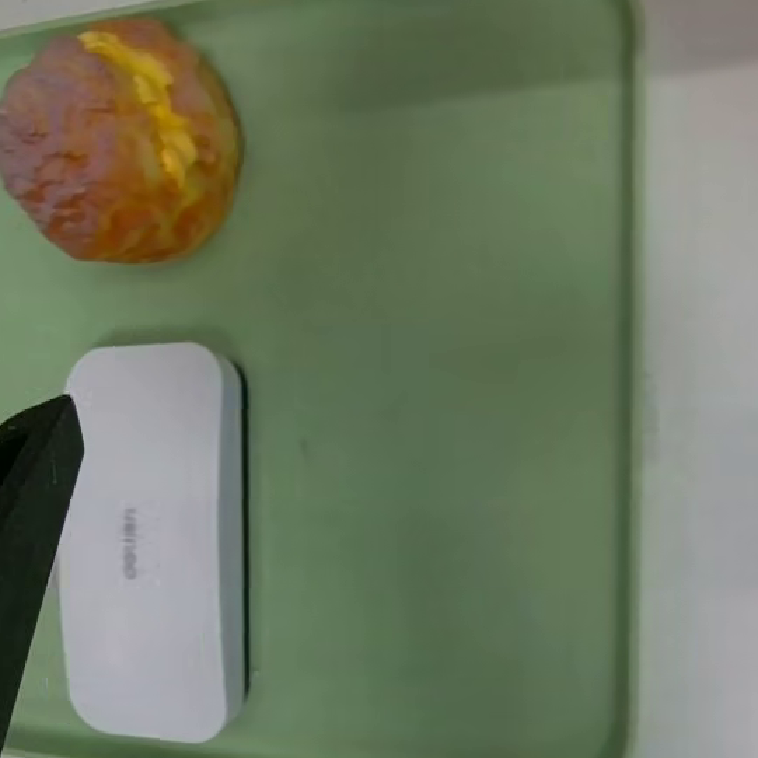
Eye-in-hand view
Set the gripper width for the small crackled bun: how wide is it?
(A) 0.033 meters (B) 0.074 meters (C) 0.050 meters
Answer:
B
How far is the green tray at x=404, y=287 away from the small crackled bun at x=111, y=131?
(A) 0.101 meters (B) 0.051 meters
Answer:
A
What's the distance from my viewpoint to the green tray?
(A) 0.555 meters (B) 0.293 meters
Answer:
B
